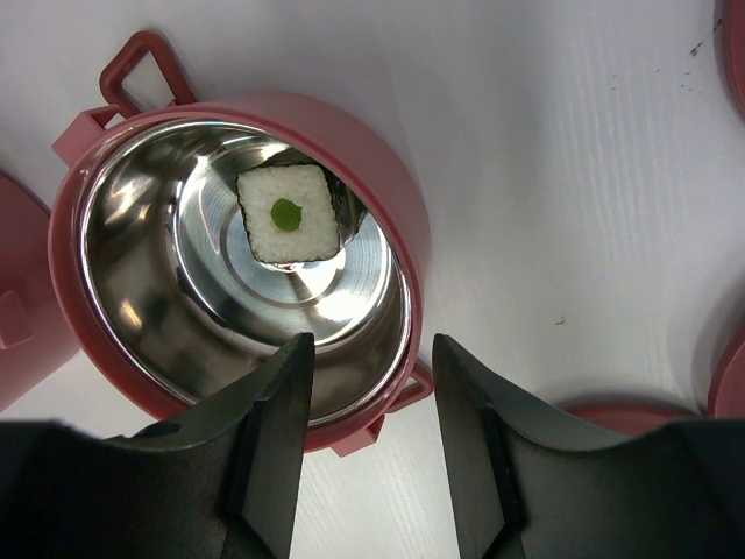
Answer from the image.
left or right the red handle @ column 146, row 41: Left
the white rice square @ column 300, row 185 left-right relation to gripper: Left
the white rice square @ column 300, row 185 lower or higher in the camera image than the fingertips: Higher
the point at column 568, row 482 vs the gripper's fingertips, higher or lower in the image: Lower
